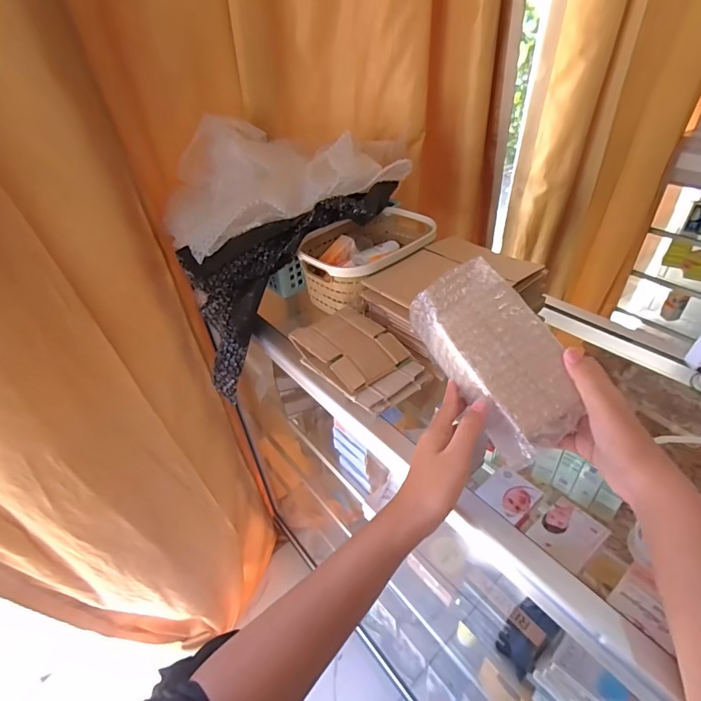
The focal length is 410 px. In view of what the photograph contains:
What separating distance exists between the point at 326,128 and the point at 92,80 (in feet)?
1.43

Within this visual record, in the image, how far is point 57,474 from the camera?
2.073ft

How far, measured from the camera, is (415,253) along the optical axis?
61.3cm

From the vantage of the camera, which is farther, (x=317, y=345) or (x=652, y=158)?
(x=652, y=158)

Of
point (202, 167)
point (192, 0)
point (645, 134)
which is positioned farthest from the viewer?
point (645, 134)

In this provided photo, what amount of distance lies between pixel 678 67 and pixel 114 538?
1763mm

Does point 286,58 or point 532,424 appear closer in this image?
point 532,424

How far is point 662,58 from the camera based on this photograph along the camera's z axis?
109.1 centimetres

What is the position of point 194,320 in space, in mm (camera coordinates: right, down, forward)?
(-313, -61, 831)

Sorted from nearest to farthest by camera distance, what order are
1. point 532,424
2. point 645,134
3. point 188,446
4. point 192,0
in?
1. point 532,424
2. point 192,0
3. point 188,446
4. point 645,134

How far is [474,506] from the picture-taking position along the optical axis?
40.8cm

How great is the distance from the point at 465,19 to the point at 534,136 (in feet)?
1.45

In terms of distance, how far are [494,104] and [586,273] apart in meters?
0.91

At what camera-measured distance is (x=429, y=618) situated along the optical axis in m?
0.72

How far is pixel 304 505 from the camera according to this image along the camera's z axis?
133.4cm

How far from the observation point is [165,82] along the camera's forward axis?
0.64 meters

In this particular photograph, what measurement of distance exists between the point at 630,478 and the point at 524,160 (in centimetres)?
104.0

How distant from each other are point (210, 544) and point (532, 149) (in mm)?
1294

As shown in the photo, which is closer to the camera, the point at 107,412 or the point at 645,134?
the point at 107,412

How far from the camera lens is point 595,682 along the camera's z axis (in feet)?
1.25

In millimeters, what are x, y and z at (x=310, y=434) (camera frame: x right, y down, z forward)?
(-77, 162, 798)

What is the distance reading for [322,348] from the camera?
1.744 ft

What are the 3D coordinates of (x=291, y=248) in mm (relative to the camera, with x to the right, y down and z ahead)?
(-89, -153, 622)
